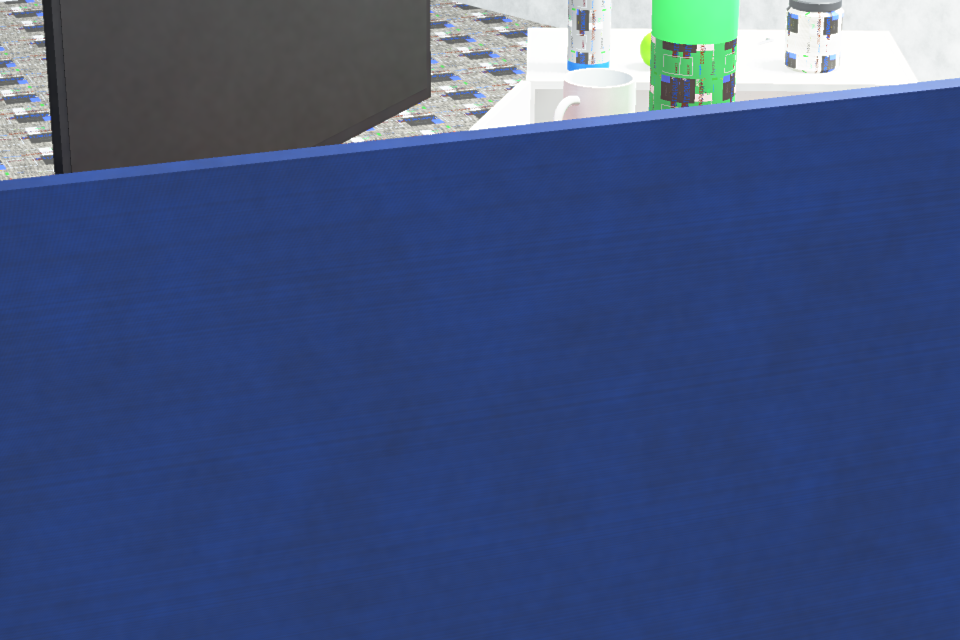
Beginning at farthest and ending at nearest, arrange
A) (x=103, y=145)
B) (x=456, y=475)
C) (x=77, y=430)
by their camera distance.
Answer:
(x=103, y=145)
(x=456, y=475)
(x=77, y=430)

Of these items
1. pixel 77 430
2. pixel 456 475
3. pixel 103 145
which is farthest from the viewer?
pixel 103 145

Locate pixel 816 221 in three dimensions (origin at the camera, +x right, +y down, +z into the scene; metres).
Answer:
(0.232, -0.068, 1.531)

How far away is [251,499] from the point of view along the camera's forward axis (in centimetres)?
144.8

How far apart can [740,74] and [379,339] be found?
6.283 ft

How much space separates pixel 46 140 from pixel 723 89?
3.10m

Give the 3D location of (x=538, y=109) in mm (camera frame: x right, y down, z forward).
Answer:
(94, -338, 3564)

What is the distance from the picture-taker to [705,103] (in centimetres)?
223.9

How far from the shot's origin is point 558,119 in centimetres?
230.8

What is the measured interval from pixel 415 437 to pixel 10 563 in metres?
0.28

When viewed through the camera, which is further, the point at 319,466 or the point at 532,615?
the point at 532,615

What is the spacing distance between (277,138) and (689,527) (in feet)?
1.64

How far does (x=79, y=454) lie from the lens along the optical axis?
139.3 centimetres

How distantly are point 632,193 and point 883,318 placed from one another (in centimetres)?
23.1

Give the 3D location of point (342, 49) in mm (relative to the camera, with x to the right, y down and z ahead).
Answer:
(-118, -232, 1901)

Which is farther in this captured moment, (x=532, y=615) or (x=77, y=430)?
(x=532, y=615)

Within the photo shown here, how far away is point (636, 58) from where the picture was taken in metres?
3.35

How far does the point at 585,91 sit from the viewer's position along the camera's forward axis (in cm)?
231.9

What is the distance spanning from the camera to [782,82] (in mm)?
3225

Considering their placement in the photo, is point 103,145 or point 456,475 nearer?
point 456,475

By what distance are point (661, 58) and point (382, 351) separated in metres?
0.88

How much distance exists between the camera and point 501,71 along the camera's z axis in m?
5.64

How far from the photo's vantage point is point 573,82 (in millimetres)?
2375
